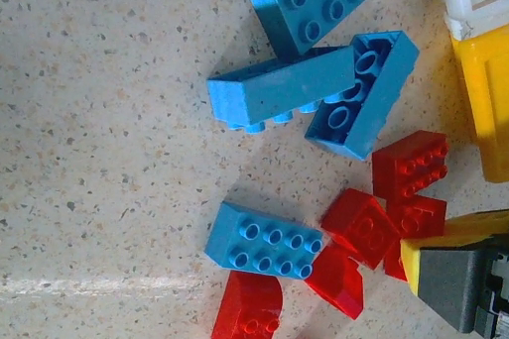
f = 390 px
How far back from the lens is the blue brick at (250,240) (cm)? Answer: approx. 20.4 centimetres
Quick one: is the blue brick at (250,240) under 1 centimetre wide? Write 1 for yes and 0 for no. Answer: 0
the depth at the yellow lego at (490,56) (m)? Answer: approx. 0.218 metres
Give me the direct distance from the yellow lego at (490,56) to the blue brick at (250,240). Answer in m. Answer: approx. 0.174 metres
